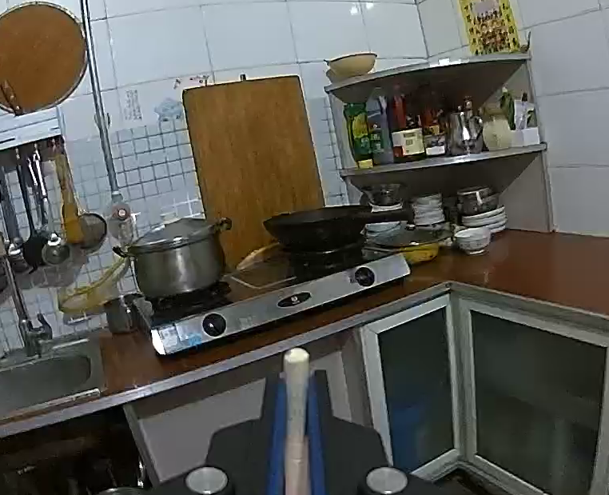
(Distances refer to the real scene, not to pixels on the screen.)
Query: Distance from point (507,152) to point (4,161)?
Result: approximately 5.2 ft
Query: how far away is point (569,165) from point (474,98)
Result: approximately 1.4 ft
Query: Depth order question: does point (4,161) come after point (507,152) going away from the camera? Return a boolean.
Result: false
